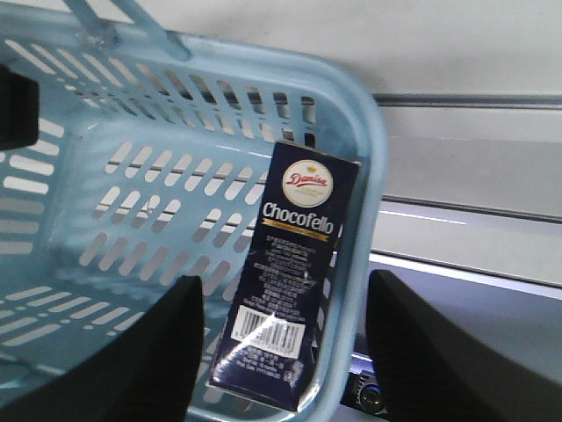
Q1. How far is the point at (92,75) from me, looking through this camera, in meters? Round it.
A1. About 0.30 m

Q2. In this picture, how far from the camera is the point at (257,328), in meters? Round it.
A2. About 0.21 m

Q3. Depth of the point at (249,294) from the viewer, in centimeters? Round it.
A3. About 21 cm

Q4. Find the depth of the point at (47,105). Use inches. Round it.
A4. About 14 in

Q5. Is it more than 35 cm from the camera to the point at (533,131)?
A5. No

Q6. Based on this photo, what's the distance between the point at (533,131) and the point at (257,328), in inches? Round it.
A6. About 7 in

